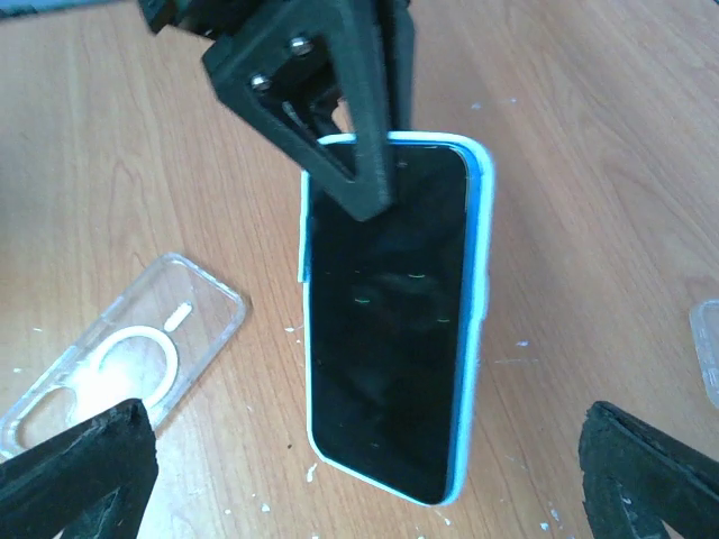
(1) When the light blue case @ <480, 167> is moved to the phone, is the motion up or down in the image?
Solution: down
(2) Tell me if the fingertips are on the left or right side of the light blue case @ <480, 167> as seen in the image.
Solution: left
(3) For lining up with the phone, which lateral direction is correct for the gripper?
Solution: right
